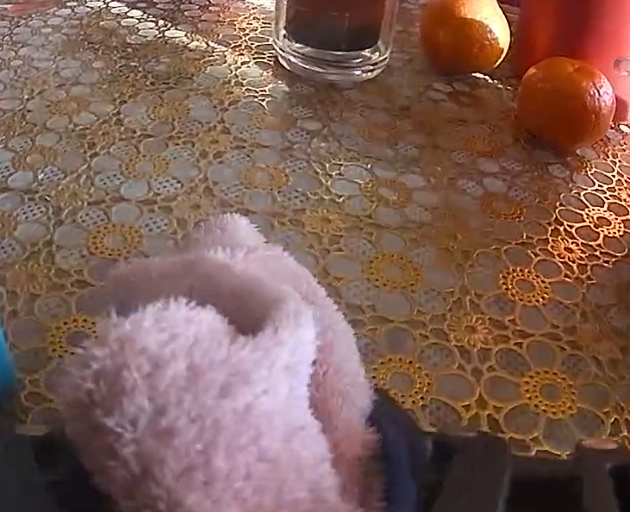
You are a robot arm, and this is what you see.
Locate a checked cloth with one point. Not in view
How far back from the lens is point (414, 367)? 19.0 centimetres
